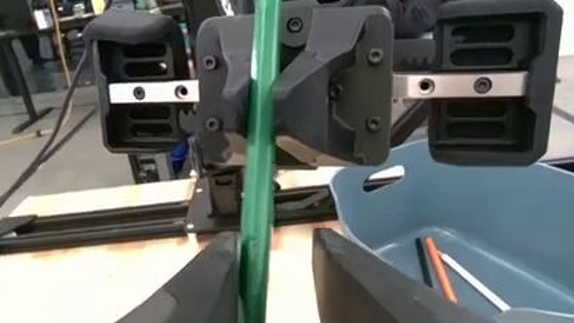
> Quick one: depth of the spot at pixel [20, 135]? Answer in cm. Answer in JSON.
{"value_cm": 405.6}
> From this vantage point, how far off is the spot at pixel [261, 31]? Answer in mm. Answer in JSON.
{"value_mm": 118}
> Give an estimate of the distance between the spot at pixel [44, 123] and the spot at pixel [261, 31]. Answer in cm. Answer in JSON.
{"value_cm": 476.9}
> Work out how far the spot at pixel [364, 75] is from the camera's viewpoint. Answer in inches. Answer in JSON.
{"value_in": 6.9}
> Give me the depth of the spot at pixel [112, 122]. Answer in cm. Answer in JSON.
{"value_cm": 20.9}
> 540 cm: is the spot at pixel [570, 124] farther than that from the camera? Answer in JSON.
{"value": false}
